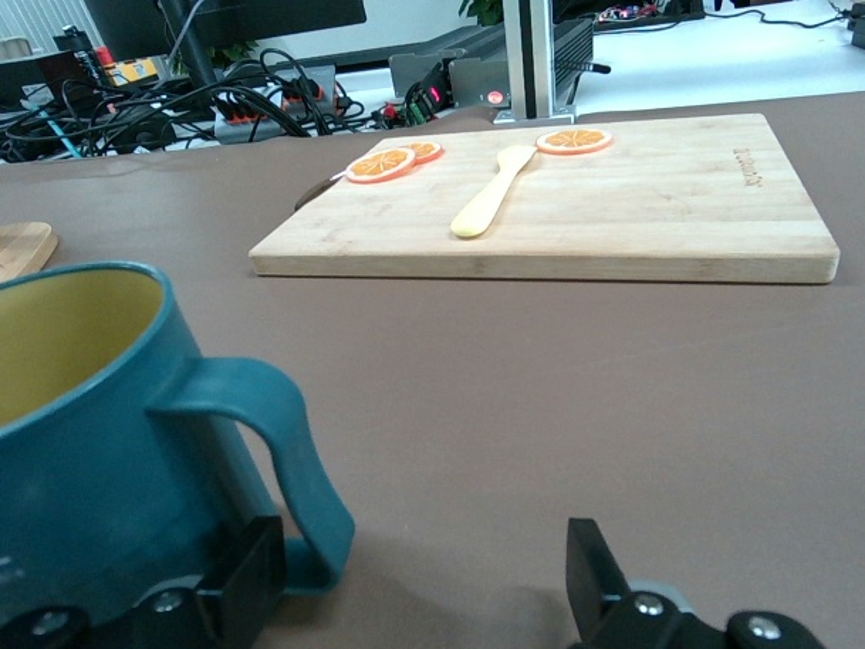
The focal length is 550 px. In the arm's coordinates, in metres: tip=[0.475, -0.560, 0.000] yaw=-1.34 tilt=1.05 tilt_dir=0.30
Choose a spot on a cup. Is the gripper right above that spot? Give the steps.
Cup: at (101, 428)
Going straight down, the gripper lands at: (430, 573)
Error right in the image ≈ -0.052 m
Error up in the image ≈ -0.019 m (measured in the arm's xy plane; from this camera angle, the point appears above the landing spot)
Image right, in the arm's axes = (cos(yaw), sin(yaw)) = (cos(-1.34), sin(-1.34)) = (0.229, -0.973)
Image up, in the arm's axes = (-sin(yaw), cos(yaw)) = (0.973, 0.229)
Move = error right · image right + error up · image up = -0.052 · (0.229, -0.973) + (-0.019) · (0.973, 0.229) = (-0.030, 0.046) m
Goal = tip + move = (0.475, -0.560) + (-0.030, 0.046) = (0.445, -0.514) m
Distance to move = √((-0.030)² + 0.046²) = 0.055 m
Lined up (within 0.02 m)? 0.055 ≥ 0.02, so no
